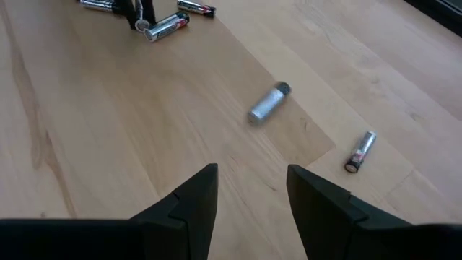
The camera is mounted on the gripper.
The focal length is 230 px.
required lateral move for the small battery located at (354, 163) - Right.
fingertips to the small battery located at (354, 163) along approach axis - 3 inches.
